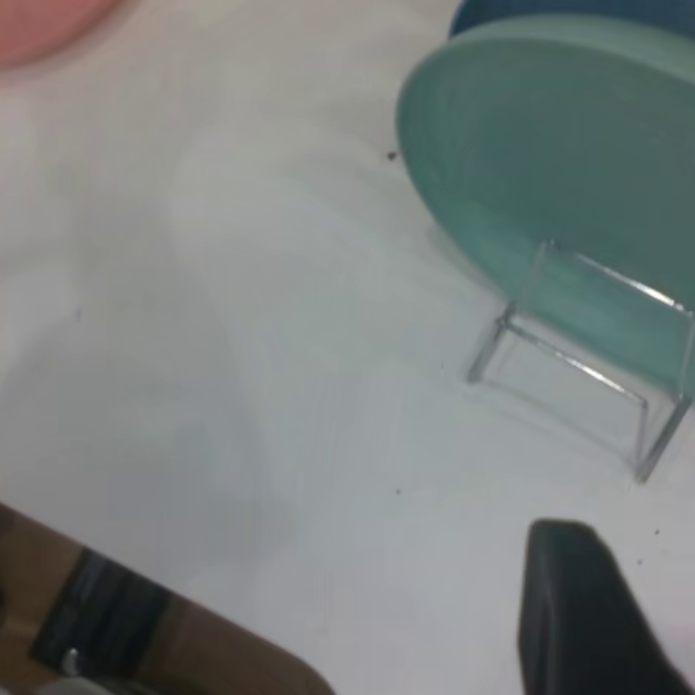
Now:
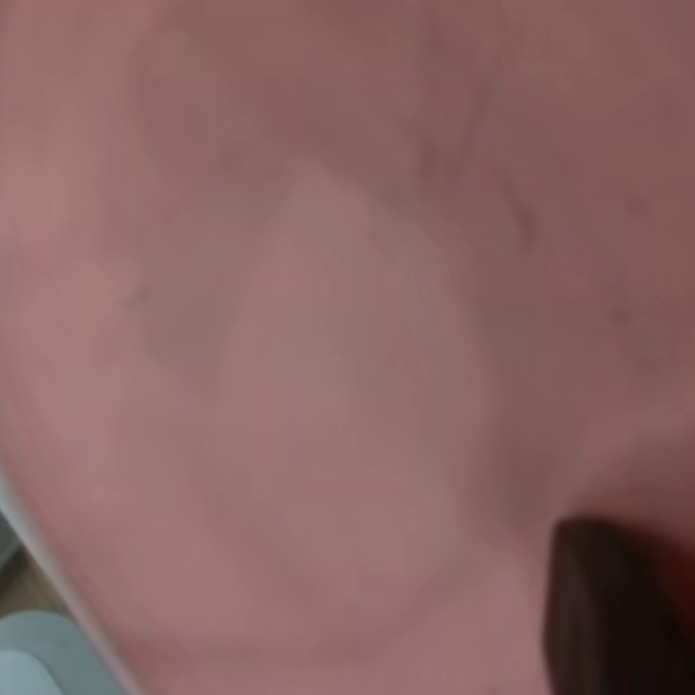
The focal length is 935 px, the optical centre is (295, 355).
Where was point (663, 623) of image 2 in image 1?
on the gripper
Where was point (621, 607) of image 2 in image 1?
on the gripper
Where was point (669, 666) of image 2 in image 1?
on the gripper
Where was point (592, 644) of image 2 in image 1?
on the gripper
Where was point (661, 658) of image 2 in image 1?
on the gripper
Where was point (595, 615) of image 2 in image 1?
on the gripper
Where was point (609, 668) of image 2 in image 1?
on the gripper
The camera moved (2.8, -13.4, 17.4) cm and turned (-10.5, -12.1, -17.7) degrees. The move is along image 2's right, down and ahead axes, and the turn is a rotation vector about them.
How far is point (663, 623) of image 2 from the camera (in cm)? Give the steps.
In image 1: it moves with the camera, so can't triangulate
Depth by eye ≈ 9.6 cm
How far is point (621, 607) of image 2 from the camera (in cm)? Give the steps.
In image 1: it moves with the camera, so can't triangulate
Depth by eye ≈ 9.8 cm
